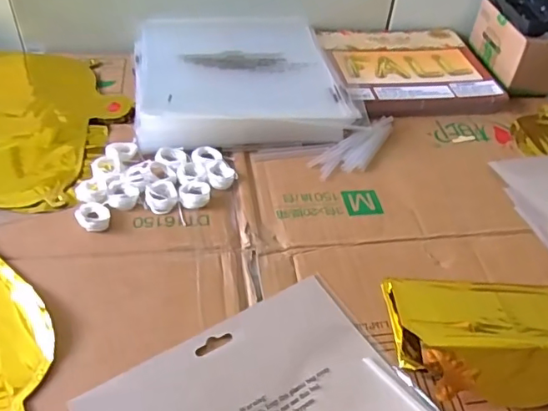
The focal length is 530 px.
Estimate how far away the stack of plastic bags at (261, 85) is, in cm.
59.7
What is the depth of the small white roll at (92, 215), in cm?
43.9
